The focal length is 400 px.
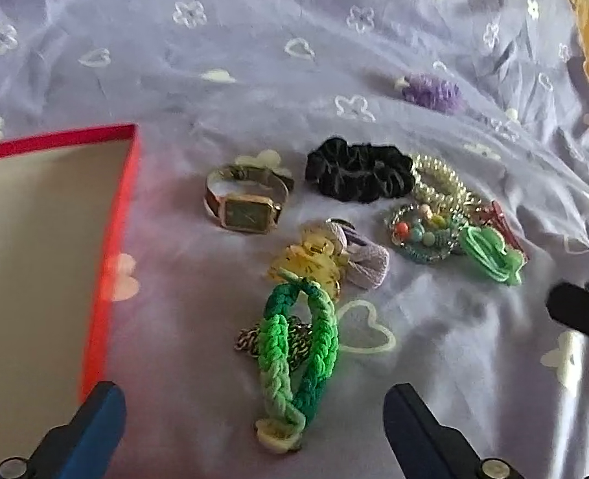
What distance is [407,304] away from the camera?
0.744ft

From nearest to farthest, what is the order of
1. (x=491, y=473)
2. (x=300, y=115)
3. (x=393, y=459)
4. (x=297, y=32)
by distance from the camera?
1. (x=491, y=473)
2. (x=393, y=459)
3. (x=300, y=115)
4. (x=297, y=32)

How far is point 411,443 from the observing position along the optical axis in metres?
0.088

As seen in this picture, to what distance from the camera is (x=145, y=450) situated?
14.1 centimetres

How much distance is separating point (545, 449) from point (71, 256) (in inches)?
11.09

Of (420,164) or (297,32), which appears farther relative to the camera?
(297,32)

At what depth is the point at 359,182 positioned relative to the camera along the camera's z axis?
0.927ft

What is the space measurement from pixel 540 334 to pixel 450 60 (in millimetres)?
511

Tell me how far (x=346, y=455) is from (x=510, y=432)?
0.293 ft

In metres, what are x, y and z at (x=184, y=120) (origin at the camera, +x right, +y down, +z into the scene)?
(-0.093, -0.106, 0.330)

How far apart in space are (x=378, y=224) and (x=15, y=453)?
0.258m

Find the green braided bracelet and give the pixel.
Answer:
[299, 356]

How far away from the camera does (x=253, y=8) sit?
478 mm

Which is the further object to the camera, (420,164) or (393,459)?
(420,164)

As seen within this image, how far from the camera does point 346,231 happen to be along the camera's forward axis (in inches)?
9.98

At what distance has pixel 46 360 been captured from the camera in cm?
16.2

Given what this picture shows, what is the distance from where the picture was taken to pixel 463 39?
56.0 centimetres

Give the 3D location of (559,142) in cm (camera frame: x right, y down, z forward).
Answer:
(47.7, -18.5, 59.0)
